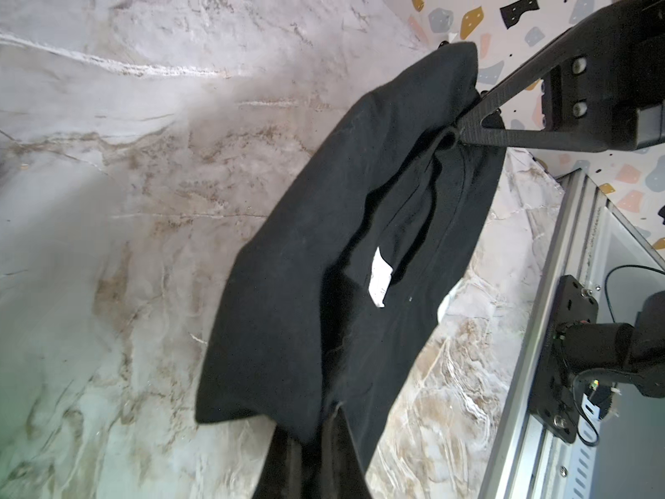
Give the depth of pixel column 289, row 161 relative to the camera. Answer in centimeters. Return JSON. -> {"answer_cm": 29.0}
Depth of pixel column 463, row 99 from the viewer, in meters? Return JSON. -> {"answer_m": 0.191}
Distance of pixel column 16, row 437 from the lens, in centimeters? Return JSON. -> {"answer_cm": 16.1}
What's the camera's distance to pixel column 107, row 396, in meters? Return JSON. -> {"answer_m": 0.185}
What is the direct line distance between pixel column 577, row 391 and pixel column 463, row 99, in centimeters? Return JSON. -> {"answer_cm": 37.2}
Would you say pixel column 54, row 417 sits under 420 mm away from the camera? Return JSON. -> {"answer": true}
